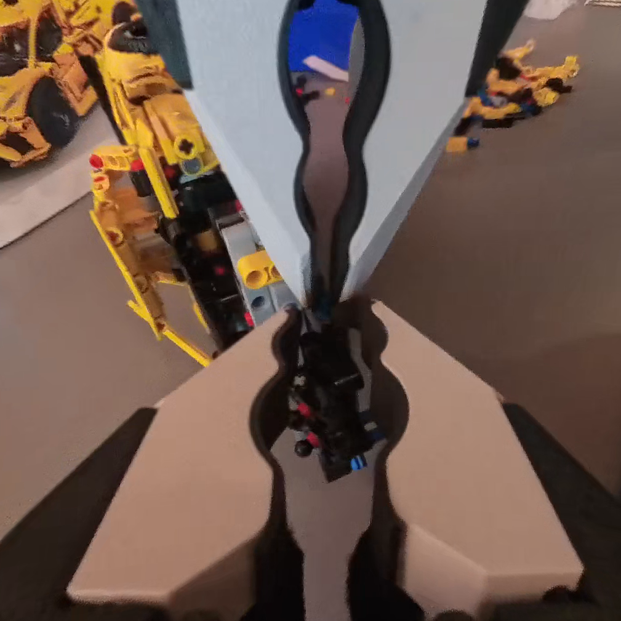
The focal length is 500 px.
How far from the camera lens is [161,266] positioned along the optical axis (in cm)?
21.6

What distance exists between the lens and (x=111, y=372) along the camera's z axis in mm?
268

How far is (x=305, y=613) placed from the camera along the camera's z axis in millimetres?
160

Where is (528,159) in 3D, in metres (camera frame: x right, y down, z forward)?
(0.156, -0.105, 0.354)

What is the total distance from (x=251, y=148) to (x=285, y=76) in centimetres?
1.6

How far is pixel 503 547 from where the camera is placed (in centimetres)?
6.5

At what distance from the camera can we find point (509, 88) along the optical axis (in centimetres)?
42.6

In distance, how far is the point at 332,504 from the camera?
0.188 metres

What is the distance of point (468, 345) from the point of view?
0.775 feet

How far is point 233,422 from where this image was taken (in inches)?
3.54

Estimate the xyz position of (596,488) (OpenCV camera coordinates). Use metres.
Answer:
(0.045, 0.028, 0.073)

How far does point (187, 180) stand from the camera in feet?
0.589

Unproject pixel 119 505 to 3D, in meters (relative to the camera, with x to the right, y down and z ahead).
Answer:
(-0.029, 0.030, 0.074)
